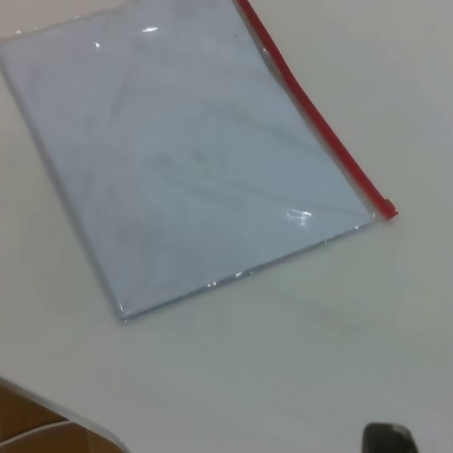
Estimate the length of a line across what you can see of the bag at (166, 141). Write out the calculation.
True span: about 23.8 cm
Edges: (58, 192), (294, 82)
Apparent span = sqrt((294 - 58)^2 + (192 - 82)^2) = 260 px
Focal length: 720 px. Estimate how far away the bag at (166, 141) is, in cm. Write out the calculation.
Depth = focal length * true span / apparent span = 720 * 23.8 / 260 = 65.9 cm
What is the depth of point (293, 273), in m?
0.557
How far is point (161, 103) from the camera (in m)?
0.643
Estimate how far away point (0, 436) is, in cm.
132.6
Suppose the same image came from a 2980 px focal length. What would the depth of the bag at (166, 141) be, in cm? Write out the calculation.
Depth = focal length * true span / apparent span = 2980 * 23.8 / 260 = 272.8 cm
